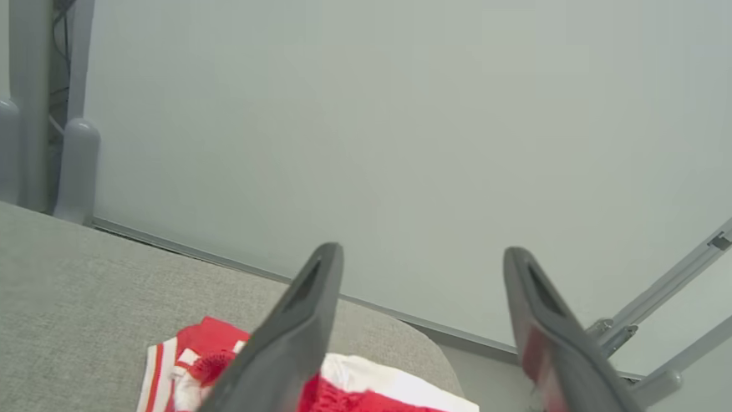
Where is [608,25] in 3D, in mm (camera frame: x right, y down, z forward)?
(309, -233, 514)

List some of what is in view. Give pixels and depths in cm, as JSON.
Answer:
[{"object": "pale wall", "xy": [437, 64], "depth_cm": 55.0}]

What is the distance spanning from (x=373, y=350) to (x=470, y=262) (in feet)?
1.444

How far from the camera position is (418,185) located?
0.639 meters

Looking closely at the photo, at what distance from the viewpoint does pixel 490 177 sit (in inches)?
24.74

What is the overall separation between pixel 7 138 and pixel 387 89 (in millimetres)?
496

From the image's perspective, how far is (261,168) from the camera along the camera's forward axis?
0.637 meters

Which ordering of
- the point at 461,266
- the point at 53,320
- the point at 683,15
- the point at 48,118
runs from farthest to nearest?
1. the point at 461,266
2. the point at 48,118
3. the point at 683,15
4. the point at 53,320

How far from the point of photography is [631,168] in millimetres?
608

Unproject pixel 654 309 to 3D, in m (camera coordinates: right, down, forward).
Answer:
(0.603, 0.210, 0.750)

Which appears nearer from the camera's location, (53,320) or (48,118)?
(53,320)

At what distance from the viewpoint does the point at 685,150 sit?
588 mm

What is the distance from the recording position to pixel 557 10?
510 millimetres

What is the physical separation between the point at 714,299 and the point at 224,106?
3.146ft

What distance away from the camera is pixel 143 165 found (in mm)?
642

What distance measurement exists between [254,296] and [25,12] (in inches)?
18.22

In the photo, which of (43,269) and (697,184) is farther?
(697,184)

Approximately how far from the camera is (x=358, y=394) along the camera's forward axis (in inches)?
8.60
